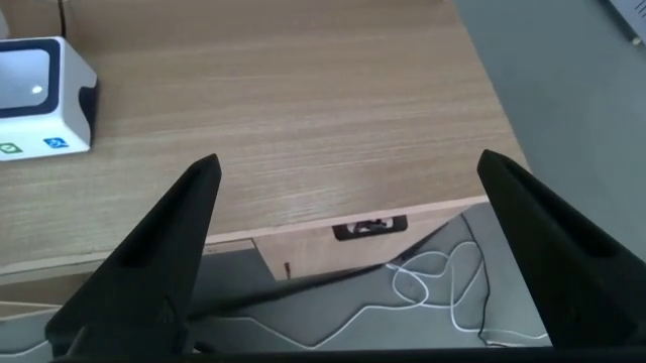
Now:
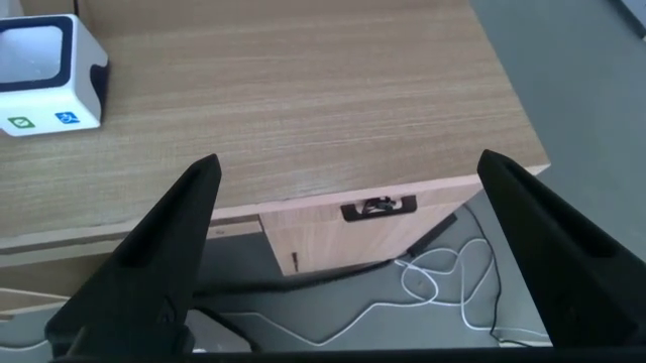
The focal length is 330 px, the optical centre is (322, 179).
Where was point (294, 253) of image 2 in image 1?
[286, 263]
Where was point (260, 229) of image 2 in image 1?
[253, 246]
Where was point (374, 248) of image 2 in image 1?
[366, 256]
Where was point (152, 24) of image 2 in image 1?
[142, 41]
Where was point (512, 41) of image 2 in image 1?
[504, 43]
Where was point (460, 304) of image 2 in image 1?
[450, 306]
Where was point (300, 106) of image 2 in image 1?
[292, 128]
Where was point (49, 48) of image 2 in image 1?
[37, 73]
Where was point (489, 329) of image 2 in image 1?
[477, 330]
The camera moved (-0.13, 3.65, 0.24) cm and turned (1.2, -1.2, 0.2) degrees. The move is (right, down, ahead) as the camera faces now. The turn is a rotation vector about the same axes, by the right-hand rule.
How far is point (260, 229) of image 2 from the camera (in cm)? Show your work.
In image 1: (253, 246)
Lens distortion: small
With the camera's turn undone = (253, 246) rotated by (-1.2, 1.2, -0.2) degrees = (260, 253)
Shift in y = 253 - 229 = 24 px
Pixels from centre = 253 - 179 = 74 px
Depth = (focal length * move down - pixels from centre * move ahead) / shift = (330 * 3.65 - 74 * 0.24) / 24 = (1204.5 - 17.76) / 24 = 1186.74 / 24 = 49.4 cm
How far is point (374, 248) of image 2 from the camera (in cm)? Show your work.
In image 1: (366, 256)
Lens distortion: small
With the camera's turn undone = (366, 256) rotated by (-1.2, 1.2, -0.2) degrees = (374, 263)
Shift in y = 263 - 248 = 15 px
Pixels from centre = 263 - 179 = 84 px
Depth = (focal length * move down - pixels from centre * move ahead) / shift = (330 * 3.65 - 84 * 0.24) / 15 = (1204.5 - 20.16) / 15 = 1184.34 / 15 = 79.0 cm
